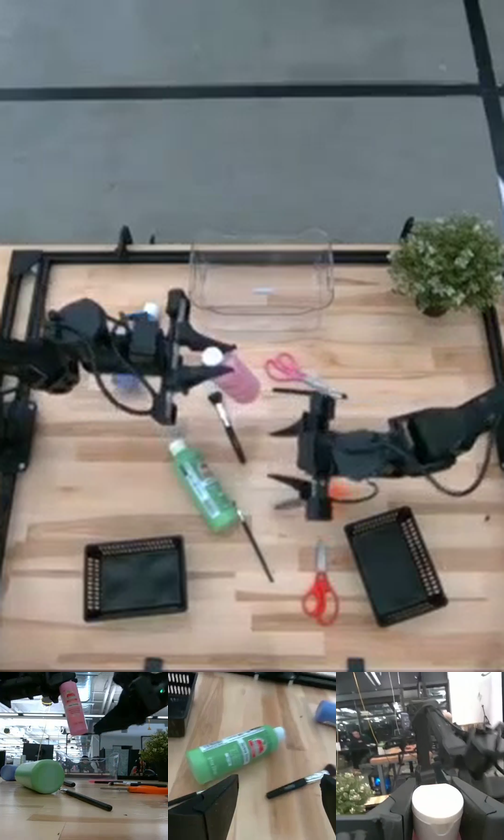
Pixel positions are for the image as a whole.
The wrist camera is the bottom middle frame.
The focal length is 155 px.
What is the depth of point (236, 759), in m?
0.22
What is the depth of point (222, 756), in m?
0.20
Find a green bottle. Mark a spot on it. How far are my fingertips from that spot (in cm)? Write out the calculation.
Where the fingertips would meet: pixel (279, 781), depth ≈ 10.9 cm
Green bottle: pixel (233, 753), depth ≈ 21.2 cm
Ahead = object depth − fingertip depth = 21.2 − 10.9 = 10.3 cm
Right of the fingertips ≈ -5.3 cm
Down from the fingertips ≈ -2.1 cm
Distance = √(ahead² + right² + down²) = √(10.3² + (-5.3)² + (-2.1)²) = 11.8 cm
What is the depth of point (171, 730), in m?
0.25
